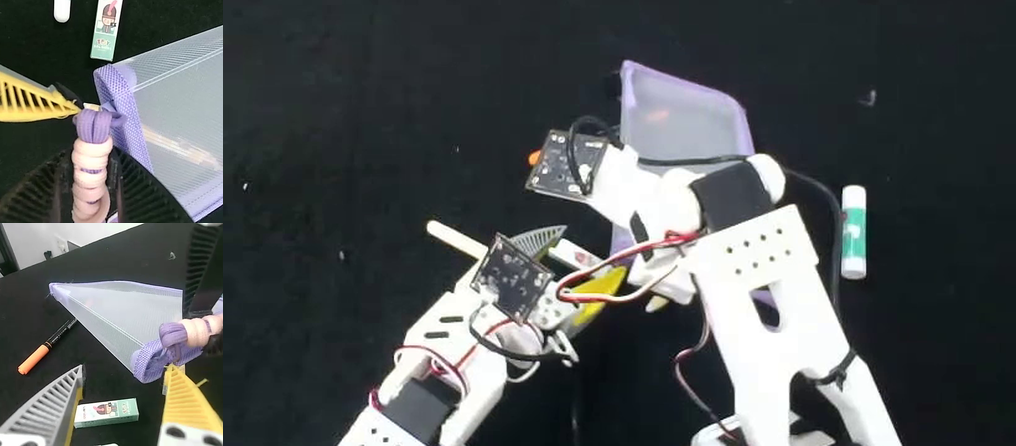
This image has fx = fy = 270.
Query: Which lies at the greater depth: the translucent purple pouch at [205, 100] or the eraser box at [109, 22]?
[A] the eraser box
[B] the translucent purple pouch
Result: [B] the translucent purple pouch
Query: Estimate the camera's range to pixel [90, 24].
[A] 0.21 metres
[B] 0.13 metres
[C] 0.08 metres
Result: [A] 0.21 metres
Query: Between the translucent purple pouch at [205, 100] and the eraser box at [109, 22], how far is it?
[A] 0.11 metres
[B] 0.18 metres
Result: [A] 0.11 metres
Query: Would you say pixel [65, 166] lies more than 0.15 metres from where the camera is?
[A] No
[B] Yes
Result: [A] No
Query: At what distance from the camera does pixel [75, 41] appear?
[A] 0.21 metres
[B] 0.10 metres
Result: [A] 0.21 metres
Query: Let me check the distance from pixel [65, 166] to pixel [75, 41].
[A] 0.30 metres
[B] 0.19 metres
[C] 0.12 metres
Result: [C] 0.12 metres
